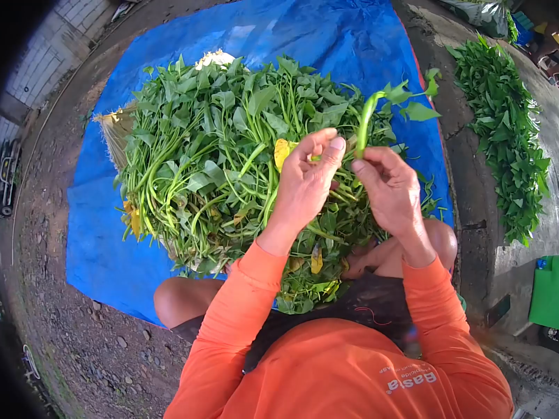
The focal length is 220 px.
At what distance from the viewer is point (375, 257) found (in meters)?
0.51

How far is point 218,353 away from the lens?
10.13 inches

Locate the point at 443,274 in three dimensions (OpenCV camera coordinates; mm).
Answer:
(255, 103, 255)

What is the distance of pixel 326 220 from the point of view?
1.935ft

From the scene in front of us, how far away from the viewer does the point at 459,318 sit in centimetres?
23.5

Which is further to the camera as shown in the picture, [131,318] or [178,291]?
[131,318]

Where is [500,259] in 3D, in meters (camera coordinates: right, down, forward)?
(0.758, 0.172, 0.430)

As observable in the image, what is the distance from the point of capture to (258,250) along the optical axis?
0.950 feet

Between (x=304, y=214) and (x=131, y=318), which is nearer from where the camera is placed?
(x=304, y=214)

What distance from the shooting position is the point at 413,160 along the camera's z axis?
776 mm

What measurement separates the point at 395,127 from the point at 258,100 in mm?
653

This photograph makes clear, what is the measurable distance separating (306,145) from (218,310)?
276mm

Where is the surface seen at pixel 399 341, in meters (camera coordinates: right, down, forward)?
(0.279, 0.323, 0.388)

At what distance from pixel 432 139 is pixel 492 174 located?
0.37 metres

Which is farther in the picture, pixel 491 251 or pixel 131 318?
pixel 131 318

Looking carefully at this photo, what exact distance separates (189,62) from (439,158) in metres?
1.41

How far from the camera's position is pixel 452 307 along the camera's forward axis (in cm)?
24.5

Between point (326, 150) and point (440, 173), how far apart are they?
800 mm

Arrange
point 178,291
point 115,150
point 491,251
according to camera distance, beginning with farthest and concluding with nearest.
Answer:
point 115,150 → point 491,251 → point 178,291

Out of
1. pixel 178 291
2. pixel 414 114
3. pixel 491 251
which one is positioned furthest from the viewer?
pixel 491 251

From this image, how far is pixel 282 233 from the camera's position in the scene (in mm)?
276

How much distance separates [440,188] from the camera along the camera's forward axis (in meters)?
0.74

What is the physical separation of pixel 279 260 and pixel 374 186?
166mm
